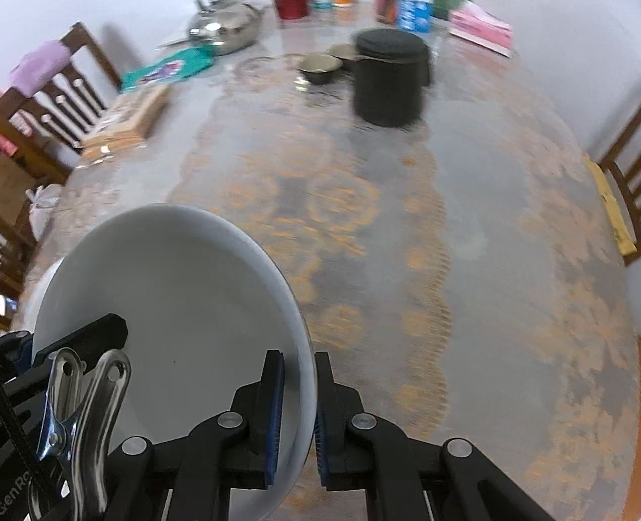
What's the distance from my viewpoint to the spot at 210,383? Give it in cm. The spot at 210,383 sits about 13.6 centimeters away.
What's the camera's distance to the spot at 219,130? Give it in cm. The camera is 37.8 centimeters from the spot at 219,130.
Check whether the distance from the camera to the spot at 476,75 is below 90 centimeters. Yes.
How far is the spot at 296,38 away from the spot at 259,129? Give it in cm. Just about 30.3 centimeters.
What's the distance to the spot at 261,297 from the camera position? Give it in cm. The spot at 261,297 sits about 12.6 centimeters away.
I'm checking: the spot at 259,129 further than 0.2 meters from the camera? Yes.
